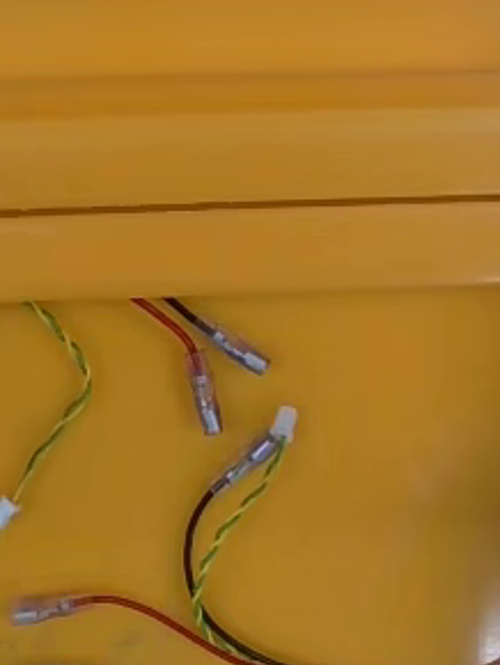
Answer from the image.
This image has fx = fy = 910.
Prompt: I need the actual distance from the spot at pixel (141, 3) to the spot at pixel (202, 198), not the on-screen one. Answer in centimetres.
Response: Roughly 7.3 centimeters.

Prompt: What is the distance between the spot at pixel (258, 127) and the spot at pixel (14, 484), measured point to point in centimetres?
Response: Close to 12.6 centimeters.

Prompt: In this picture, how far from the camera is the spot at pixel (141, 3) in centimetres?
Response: 20.5 centimeters or so.

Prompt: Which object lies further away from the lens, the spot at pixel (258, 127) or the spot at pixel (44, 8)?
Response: The spot at pixel (44, 8) is farther.

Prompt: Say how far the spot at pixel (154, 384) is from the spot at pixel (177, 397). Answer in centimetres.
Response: I get 0.7 centimeters.

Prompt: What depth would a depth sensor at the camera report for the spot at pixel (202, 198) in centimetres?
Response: 15.5 centimeters.

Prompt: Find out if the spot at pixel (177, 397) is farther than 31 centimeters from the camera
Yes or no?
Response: No

